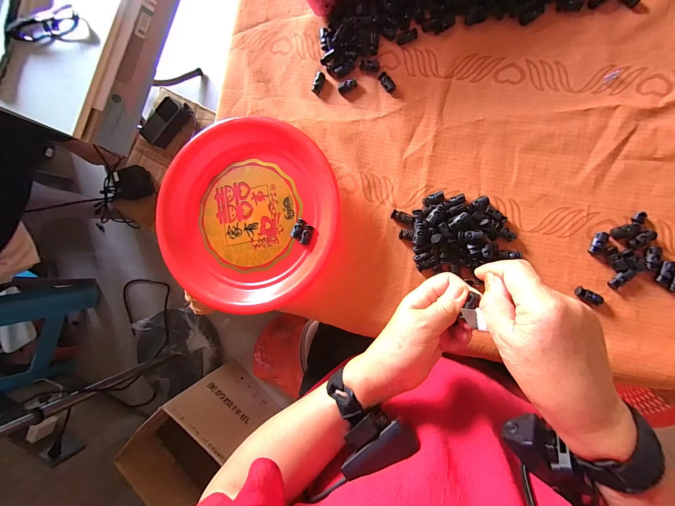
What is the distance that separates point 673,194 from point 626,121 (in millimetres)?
100

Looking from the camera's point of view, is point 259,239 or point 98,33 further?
point 98,33

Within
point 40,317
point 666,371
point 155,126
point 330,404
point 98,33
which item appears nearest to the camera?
point 330,404

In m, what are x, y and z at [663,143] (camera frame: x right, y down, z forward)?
(0.381, -0.128, 0.336)

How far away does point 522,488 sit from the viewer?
9.00 inches

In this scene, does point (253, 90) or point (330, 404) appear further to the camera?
point (253, 90)

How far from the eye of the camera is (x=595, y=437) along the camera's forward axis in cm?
20.3

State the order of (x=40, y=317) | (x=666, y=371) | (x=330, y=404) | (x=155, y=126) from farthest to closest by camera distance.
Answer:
(x=40, y=317) → (x=155, y=126) → (x=666, y=371) → (x=330, y=404)

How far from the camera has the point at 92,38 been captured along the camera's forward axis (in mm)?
464

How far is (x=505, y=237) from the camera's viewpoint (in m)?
0.356

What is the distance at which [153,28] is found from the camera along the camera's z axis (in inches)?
22.84

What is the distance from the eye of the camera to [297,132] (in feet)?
1.224

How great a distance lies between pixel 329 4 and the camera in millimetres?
390

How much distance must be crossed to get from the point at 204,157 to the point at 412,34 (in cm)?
33.2

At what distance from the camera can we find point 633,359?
1.098ft

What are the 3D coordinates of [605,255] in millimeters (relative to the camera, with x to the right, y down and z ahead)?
(320, 3, 342)

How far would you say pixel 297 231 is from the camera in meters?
0.383

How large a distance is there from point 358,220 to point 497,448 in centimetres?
28.1

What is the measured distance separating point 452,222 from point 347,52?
0.902 ft

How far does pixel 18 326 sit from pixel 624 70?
1.537m

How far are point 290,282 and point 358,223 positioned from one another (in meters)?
0.122

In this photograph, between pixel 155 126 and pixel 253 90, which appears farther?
pixel 155 126

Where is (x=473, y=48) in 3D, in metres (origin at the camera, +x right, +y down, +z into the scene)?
(0.180, -0.271, 0.379)
